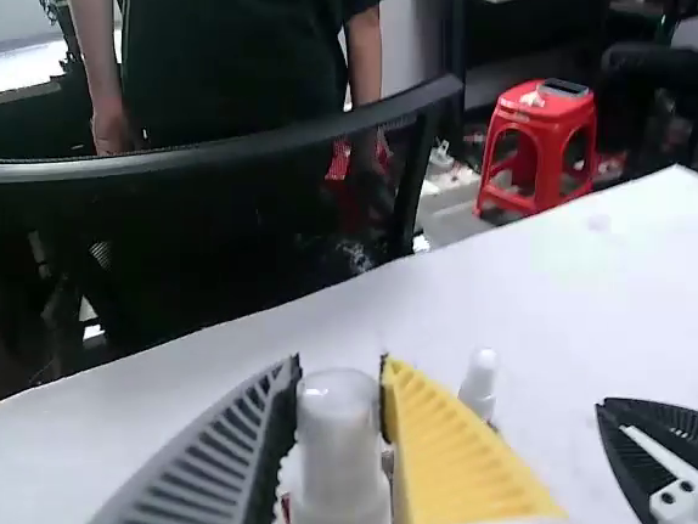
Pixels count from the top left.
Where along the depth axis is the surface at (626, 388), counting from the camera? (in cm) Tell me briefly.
Measured from the camera, the surface at (626, 388) is 45.1cm away.
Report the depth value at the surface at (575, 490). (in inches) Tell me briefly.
The z-distance from the camera to the surface at (575, 490) is 15.6in.
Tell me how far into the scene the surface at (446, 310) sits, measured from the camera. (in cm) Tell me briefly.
Looking through the camera, the surface at (446, 310) is about 55.6cm away.
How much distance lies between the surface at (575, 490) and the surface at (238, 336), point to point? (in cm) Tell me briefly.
The distance of the surface at (575, 490) from the surface at (238, 336) is about 33.8cm.
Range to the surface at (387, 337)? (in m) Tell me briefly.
The surface at (387, 337) has a depth from the camera of 0.537m.
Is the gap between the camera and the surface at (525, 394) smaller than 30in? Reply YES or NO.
YES
